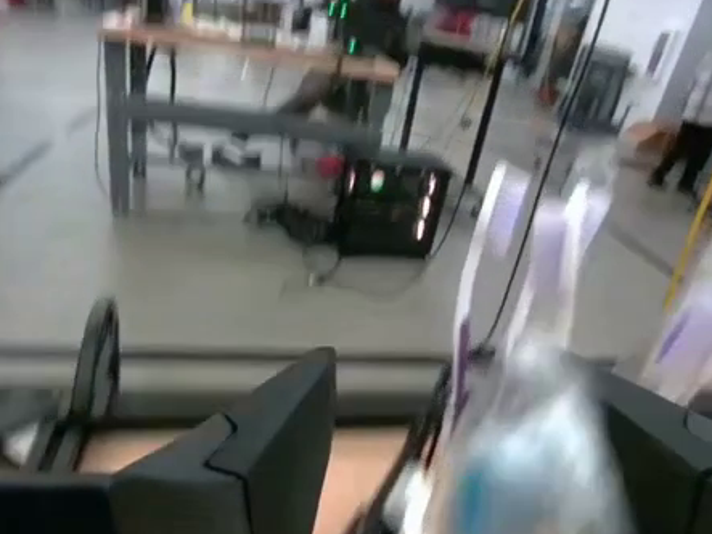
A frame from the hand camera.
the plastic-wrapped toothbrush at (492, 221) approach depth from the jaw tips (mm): 117
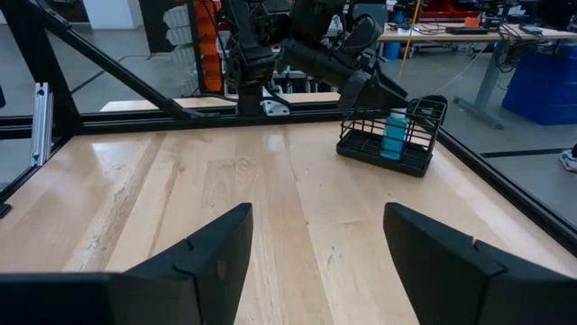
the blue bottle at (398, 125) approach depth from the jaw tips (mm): 351
